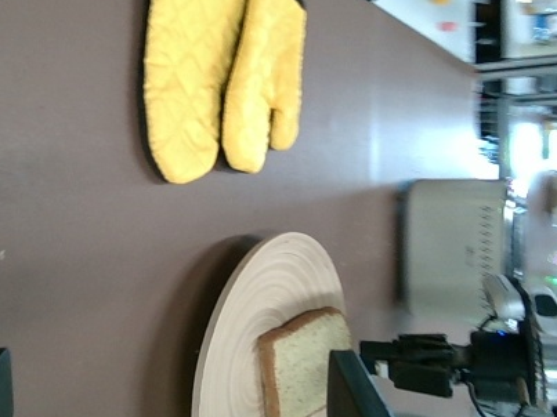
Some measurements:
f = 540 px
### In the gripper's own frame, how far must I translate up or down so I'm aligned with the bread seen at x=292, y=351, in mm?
162 mm down

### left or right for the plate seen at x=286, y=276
Right

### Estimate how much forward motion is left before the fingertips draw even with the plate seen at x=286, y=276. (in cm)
42.7 cm

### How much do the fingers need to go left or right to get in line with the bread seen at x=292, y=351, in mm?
106 mm right

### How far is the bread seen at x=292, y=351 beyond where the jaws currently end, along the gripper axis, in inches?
15.9 in

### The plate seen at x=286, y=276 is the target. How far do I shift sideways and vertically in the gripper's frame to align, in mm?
102 mm right, 85 mm down

